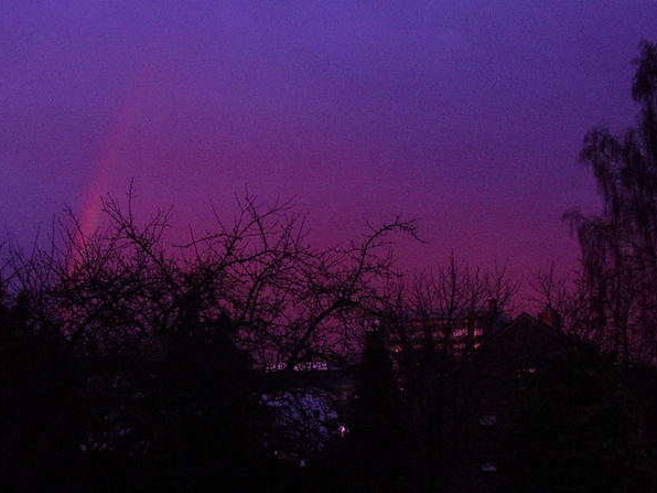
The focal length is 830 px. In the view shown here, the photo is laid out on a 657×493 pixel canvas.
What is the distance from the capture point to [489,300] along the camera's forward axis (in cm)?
1729

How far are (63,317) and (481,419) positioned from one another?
9555 millimetres

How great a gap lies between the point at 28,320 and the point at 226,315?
1196 mm

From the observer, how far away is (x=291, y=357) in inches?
216

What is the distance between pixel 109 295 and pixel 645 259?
20081 mm

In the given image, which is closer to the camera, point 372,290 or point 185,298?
point 185,298

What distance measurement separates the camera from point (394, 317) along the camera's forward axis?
7.28 m

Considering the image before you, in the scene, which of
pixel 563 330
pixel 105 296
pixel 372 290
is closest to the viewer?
pixel 105 296

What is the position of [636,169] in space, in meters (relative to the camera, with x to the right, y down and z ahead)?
(8.49, -2.13, 22.83)

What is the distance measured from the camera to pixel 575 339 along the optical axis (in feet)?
46.2

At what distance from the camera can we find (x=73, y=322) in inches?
203

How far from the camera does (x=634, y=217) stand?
22699 millimetres

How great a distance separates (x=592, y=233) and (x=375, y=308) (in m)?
19.3

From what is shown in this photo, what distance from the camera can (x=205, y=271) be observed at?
5.49 meters

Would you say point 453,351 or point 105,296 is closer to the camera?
point 105,296

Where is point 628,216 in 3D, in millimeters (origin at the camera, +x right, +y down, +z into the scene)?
(8267, -819, 22794)

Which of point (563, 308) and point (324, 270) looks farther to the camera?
point (563, 308)

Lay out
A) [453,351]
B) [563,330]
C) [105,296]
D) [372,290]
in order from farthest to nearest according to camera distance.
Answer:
1. [563,330]
2. [453,351]
3. [372,290]
4. [105,296]

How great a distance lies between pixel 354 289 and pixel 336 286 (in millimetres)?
144

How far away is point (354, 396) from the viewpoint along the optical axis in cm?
714

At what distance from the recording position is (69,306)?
519cm

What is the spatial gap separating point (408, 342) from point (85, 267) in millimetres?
8841

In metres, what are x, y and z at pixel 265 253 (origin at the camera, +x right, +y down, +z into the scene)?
(-0.45, 0.05, 5.95)
